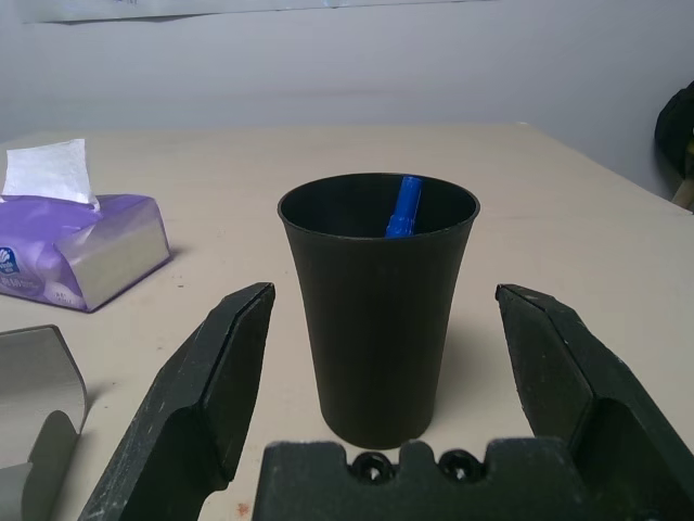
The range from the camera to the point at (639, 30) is 1250 millimetres.
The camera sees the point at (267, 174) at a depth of 654 millimetres.
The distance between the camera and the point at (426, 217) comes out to 203 millimetres.
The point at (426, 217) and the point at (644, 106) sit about 1558 millimetres from each other.
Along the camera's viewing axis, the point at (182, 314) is 316 millimetres out.
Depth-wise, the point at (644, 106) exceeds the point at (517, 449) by 1298 millimetres.
